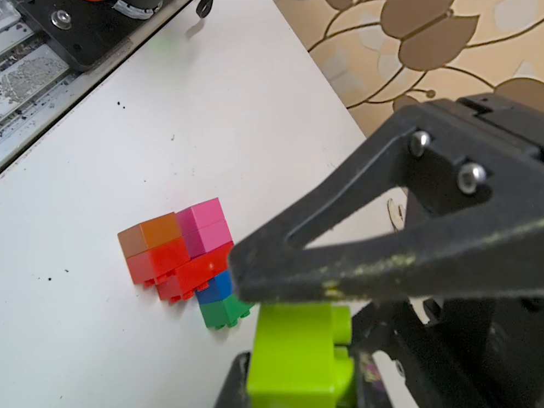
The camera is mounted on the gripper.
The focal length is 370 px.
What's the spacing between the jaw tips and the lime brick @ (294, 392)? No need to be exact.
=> 2 centimetres.
